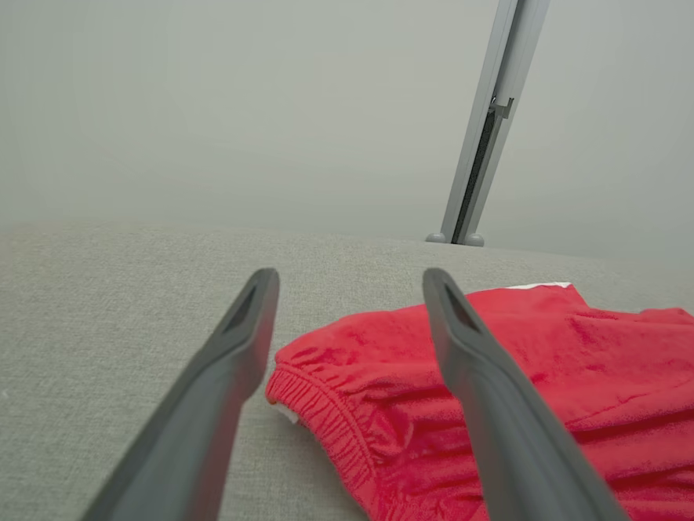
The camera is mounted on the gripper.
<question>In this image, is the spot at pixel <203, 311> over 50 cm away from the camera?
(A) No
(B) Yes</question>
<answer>A</answer>
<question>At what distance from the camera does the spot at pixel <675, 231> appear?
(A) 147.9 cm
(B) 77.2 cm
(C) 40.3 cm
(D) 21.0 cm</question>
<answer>B</answer>
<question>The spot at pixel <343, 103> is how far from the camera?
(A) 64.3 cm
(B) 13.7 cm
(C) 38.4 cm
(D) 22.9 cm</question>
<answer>A</answer>
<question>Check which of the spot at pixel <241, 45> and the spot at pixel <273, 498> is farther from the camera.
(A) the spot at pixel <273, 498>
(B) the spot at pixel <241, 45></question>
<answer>B</answer>
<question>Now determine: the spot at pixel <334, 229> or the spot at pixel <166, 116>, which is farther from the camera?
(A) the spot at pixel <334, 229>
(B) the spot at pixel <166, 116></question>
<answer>A</answer>
